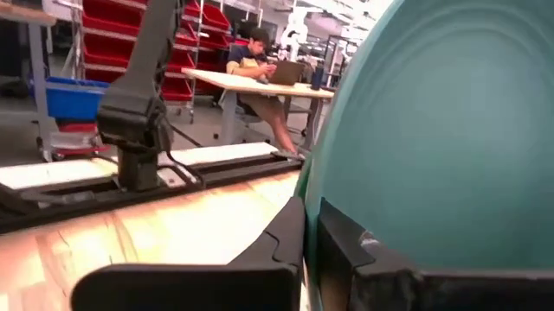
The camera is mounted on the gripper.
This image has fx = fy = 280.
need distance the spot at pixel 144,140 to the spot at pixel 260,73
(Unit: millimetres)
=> Roughly 2456 mm.
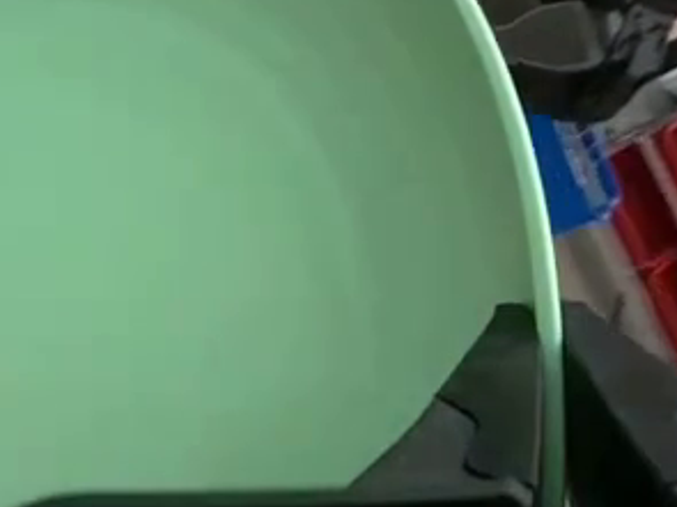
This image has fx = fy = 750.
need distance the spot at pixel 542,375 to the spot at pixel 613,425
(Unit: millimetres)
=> Roughly 17 mm.
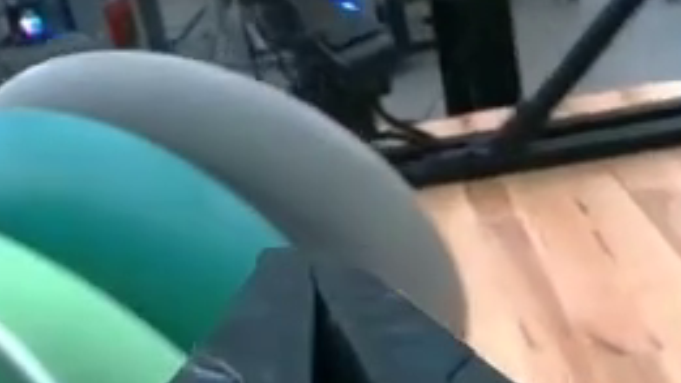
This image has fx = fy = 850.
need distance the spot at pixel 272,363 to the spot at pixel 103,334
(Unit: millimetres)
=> Roughly 176 mm.
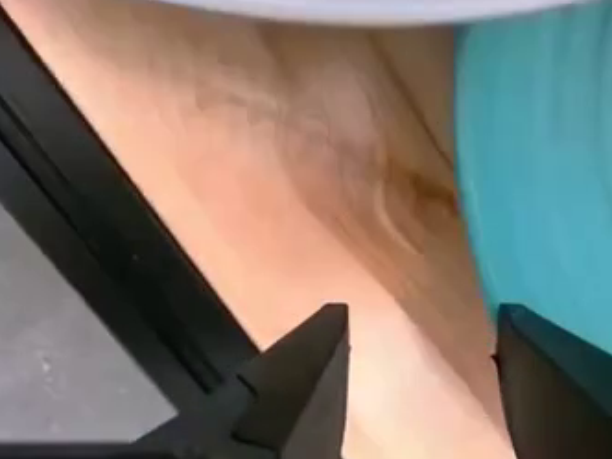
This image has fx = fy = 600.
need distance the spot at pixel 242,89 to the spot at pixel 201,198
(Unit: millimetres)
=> Roughly 22 mm.
